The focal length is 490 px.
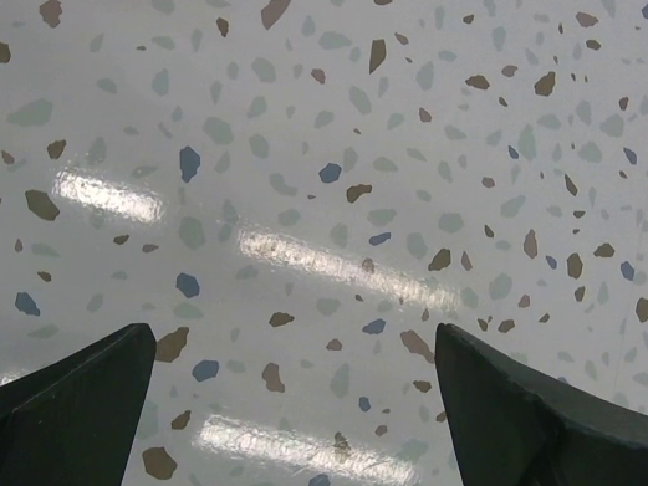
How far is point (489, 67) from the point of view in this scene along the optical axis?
1.168 ft

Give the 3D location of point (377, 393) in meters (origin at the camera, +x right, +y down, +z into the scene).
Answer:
(0.034, 0.097, 0.309)

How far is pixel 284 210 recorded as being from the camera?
30.5cm

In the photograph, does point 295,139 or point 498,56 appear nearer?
point 295,139

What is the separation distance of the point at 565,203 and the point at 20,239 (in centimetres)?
36.3

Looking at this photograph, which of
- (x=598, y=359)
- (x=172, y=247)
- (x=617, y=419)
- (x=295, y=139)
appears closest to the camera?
(x=617, y=419)

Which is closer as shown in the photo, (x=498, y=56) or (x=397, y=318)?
(x=397, y=318)

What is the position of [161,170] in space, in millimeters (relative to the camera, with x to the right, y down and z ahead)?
(-97, -43, 288)

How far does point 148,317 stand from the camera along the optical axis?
278mm

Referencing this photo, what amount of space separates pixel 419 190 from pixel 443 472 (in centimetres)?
18.8

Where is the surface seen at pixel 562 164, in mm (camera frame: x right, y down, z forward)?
(179, -59, 365)

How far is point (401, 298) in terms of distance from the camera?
1.049 feet

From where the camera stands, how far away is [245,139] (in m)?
0.303

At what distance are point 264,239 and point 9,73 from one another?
172mm

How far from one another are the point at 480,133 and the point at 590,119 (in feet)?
0.325

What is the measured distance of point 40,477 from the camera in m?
0.085

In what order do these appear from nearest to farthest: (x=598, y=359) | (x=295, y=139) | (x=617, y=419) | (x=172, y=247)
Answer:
(x=617, y=419), (x=172, y=247), (x=295, y=139), (x=598, y=359)

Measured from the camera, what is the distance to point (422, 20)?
0.345 meters

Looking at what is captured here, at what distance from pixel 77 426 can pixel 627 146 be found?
42.3 cm

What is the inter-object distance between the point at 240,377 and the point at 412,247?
13.9cm

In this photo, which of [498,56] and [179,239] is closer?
[179,239]

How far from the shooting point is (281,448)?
0.290 meters

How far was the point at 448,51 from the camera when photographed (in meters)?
0.348
